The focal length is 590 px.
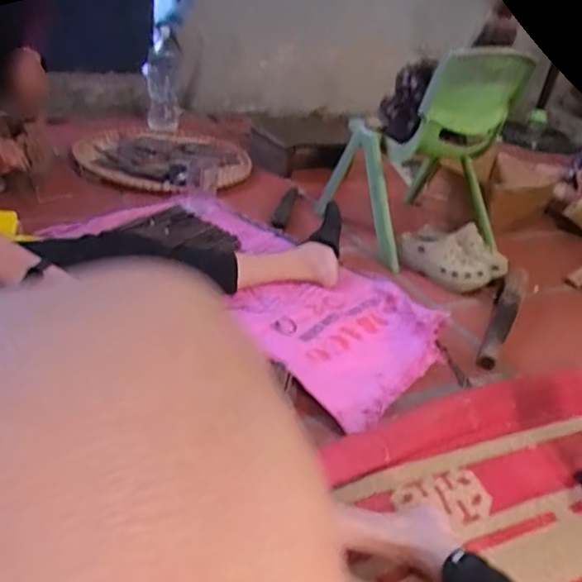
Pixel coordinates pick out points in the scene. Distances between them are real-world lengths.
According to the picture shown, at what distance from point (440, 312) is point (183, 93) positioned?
1316 millimetres

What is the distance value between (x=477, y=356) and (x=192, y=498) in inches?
38.67

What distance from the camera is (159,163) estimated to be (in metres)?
1.664

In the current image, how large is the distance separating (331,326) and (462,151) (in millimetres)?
568

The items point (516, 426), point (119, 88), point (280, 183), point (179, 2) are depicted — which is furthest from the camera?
point (179, 2)

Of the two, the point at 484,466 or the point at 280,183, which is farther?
the point at 280,183

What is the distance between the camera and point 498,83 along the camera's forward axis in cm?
124.4

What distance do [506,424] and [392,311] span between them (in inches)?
12.20

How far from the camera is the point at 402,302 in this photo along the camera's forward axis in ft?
3.865

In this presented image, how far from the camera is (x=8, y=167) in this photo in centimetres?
132.2

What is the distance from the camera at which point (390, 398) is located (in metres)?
0.972

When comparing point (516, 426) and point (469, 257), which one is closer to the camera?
point (516, 426)

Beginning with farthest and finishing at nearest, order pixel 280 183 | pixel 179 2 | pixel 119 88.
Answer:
pixel 179 2 > pixel 119 88 > pixel 280 183

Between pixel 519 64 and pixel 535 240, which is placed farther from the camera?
pixel 535 240

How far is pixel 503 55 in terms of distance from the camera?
1.201 meters

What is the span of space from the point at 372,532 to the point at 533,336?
634 millimetres

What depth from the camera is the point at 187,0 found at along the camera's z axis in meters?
2.075

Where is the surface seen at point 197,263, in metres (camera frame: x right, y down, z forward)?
(-0.201, -0.060, 1.276)

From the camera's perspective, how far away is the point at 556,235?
1685mm

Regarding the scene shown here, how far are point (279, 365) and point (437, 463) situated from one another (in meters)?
0.274

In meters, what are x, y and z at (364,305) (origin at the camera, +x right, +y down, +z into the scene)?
(0.144, 0.028, 1.160)

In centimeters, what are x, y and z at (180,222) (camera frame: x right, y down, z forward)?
(-25.1, -15.5, 134.0)

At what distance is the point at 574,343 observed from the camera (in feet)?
3.795
